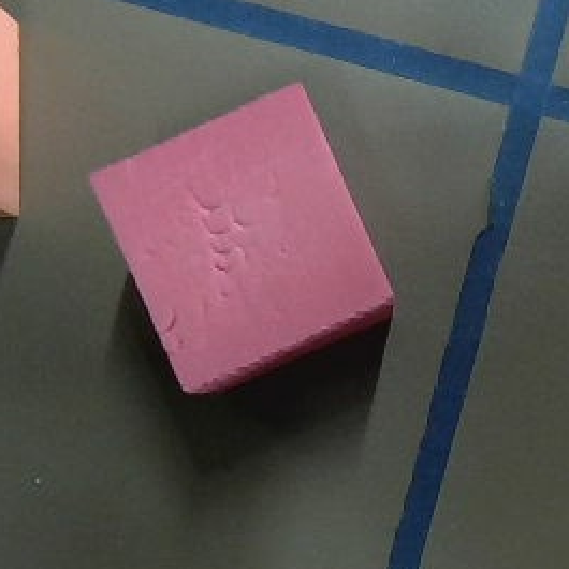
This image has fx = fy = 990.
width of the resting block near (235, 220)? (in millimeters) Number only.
56
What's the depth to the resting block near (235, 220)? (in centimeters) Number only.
24.4
